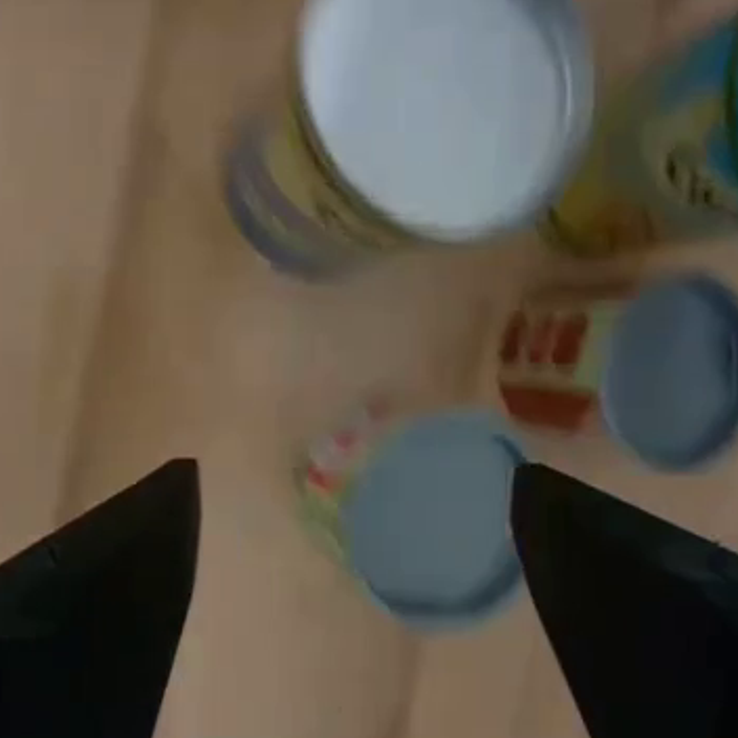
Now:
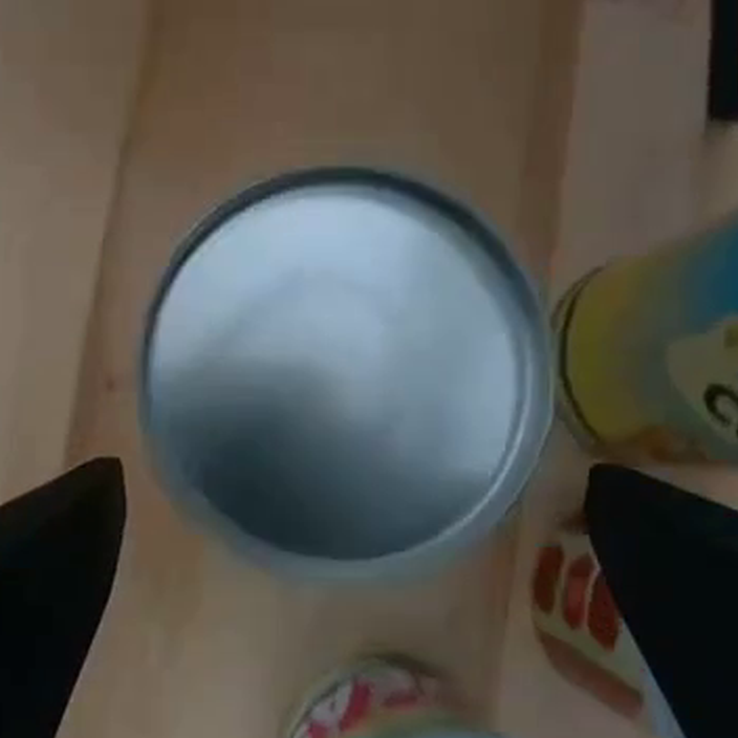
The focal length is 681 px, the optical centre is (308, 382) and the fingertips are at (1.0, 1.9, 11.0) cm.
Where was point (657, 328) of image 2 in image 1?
[637, 111]
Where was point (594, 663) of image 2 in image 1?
[549, 393]
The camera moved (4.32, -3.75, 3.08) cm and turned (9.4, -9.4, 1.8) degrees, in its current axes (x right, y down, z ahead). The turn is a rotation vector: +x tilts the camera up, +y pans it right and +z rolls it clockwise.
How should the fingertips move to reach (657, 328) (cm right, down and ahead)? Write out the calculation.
Match in image 1: (637, 111)
Lens distortion: small
Without the rotation = (637, 111) rotated by (-9.4, 9.4, -1.8) degrees = (757, 202)
Disparity in y = 202 - 328 = -126 px
Pixels from centre = 202 - 382 = -180 px
Depth = (focal length · move down - pixels from centre · move ahead) / disparity = (681 · (-3.75) - (-180) · 3.08) / (-126) = (-2553.75 - (-554.4)) / (-126) = -1999.35 / (-126) = 15.9 cm
Right of the camera = (x - centre x) · depth / focal length = (657 - 308) · 15.9 / 681 = 8.1 cm
Down from the camera = (y - centre y) · depth / focal length = (328 - 382) · 15.9 / 681 = -1.3 cm
From the fingertips = (right, down, depth) - fingertips = (8.1, -1.3, 15.9) - (1.0, 1.9, 11.0) = (7.1, -3.2, 4.9) cm
Is that point where the fingertips would close? no
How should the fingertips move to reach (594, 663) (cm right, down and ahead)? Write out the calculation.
Match in image 1: (549, 393)
Lens distortion: small
Without the rotation = (549, 393) rotated by (-9.4, 9.4, -1.8) degrees = (691, 501)
Disparity in y = 501 - 663 = -162 px
Pixels from centre = 501 - 382 = 119 px
Depth = (focal length · move down - pixels from centre · move ahead) / disparity = (681 · (-3.75) - 119 · 3.08) / (-162) = (-2553.75 - 366.52) / (-162) = -2920.27 / (-162) = 18.0 cm
Right of the camera = (x - centre x) · depth / focal length = (594 - 308) · 18.0 / 681 = 7.6 cm
Down from the camera = (y - centre y) · depth / focal length = (663 - 382) · 18.0 / 681 = 7.4 cm
From the fingertips = (right, down, depth) - fingertips = (7.6, 7.4, 18.0) - (1.0, 1.9, 11.0) = (6.6, 5.5, 7.0) cm
Is that point where the fingertips would close? no
